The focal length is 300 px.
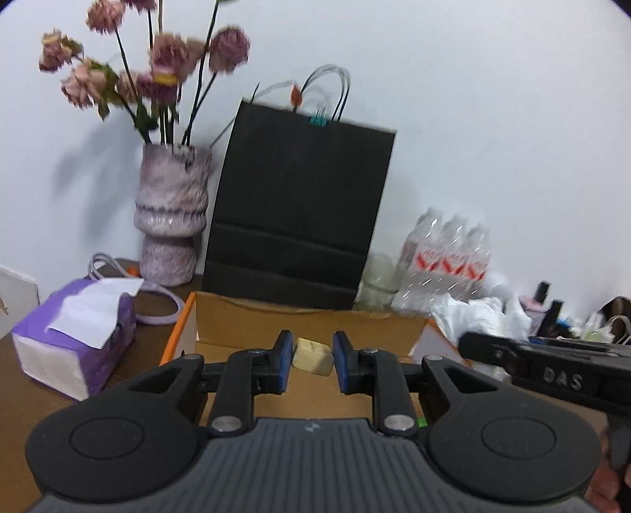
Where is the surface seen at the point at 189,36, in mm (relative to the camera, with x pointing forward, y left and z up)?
(415, 248, 455)

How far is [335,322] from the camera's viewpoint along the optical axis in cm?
37.4

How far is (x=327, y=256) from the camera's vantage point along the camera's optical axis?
0.46 meters

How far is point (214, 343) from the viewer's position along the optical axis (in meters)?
0.35

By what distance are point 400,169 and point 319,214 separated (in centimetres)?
21.4

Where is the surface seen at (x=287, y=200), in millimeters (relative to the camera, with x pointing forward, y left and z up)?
(442, 41, 100)

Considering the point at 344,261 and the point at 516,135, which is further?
the point at 516,135

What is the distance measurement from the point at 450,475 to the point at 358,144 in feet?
1.45

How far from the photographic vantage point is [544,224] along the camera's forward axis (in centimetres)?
58.9

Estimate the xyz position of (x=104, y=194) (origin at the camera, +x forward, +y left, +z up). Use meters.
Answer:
(0.513, 0.460, 0.156)

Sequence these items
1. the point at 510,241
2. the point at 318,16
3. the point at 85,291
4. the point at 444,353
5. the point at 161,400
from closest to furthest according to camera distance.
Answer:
the point at 161,400 → the point at 85,291 → the point at 444,353 → the point at 318,16 → the point at 510,241

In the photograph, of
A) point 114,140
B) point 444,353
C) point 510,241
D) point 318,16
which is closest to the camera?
point 444,353

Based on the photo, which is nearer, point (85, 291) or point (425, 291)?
point (85, 291)

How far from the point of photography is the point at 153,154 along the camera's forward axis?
38.6cm

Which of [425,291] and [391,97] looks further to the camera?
[425,291]

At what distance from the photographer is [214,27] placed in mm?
415

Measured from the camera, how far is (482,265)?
552 millimetres

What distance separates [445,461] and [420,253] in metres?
0.52

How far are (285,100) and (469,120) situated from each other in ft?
1.26

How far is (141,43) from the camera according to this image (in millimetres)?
407

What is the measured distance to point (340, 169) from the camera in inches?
16.99

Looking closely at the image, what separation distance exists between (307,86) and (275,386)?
0.54 metres

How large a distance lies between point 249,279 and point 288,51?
1.410 ft
